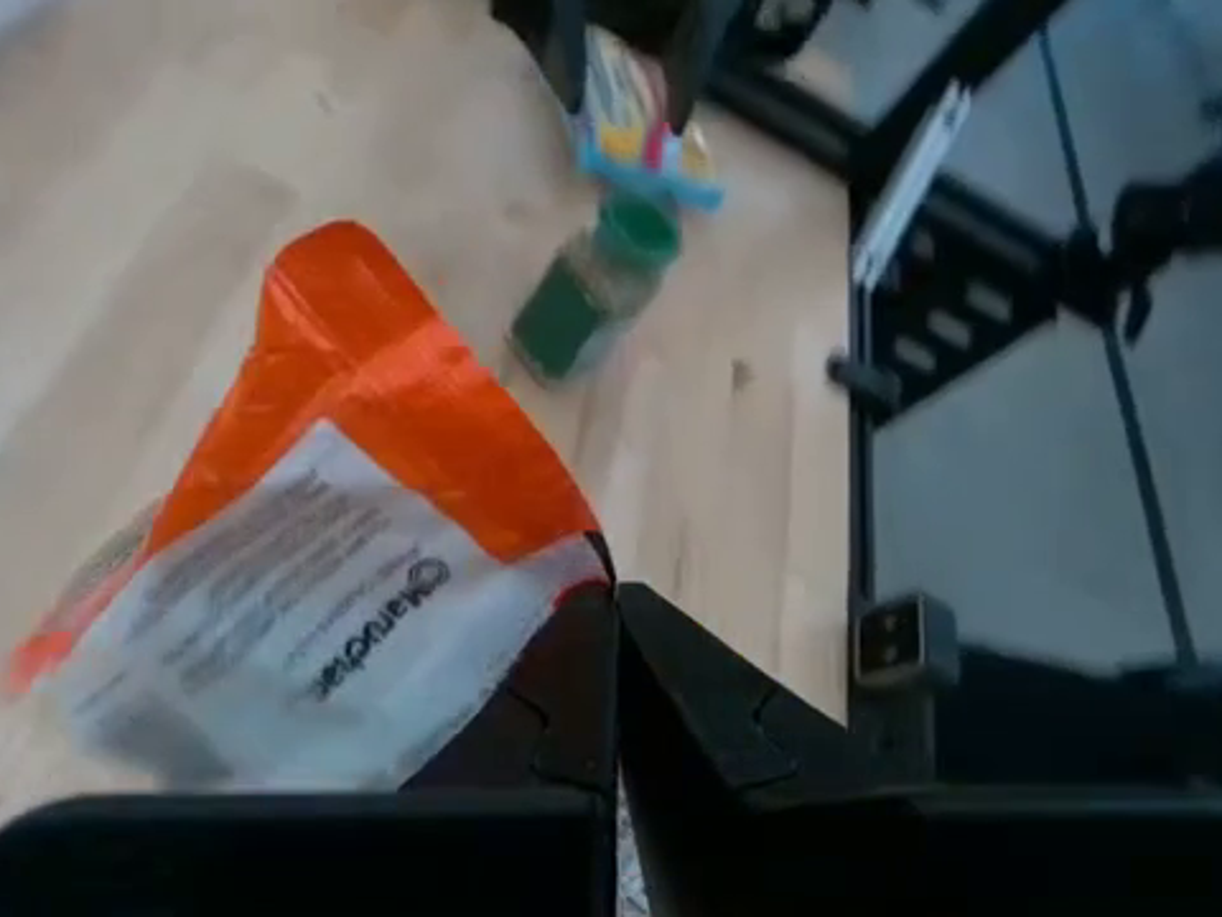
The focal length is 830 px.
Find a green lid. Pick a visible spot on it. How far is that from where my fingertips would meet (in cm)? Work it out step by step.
Where the fingertips would meet: at (602, 611), depth ≈ 11.0 cm
Green lid: at (635, 238), depth ≈ 38.5 cm
Ahead = object depth − fingertip depth = 38.5 − 11.0 = 27.5 cm
Right of the fingertips ≈ 4.1 cm
Down from the fingertips ≈ -12.6 cm
Total distance = √(ahead² + right² + down²) = √(27.5² + 4.1² + (-12.6)²) = 30.5 cm
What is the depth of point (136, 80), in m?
0.44
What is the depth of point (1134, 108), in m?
3.41
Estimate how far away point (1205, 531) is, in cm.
230.0
